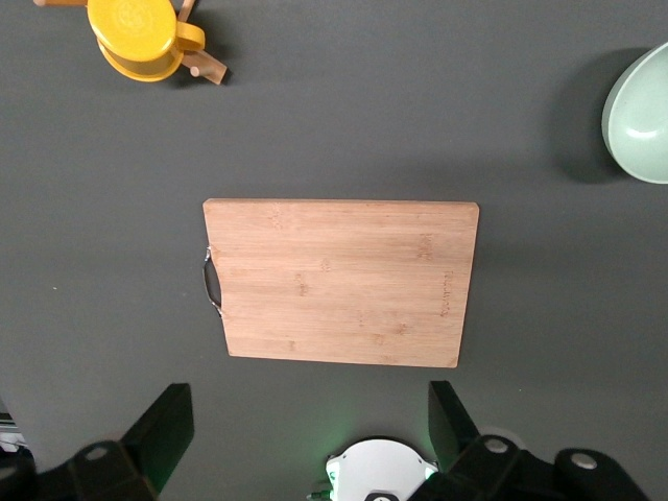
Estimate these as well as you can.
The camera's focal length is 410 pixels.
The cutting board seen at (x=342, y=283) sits 52 cm from the camera.
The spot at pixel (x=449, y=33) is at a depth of 40 cm.
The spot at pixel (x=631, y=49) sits 39 cm from the camera.
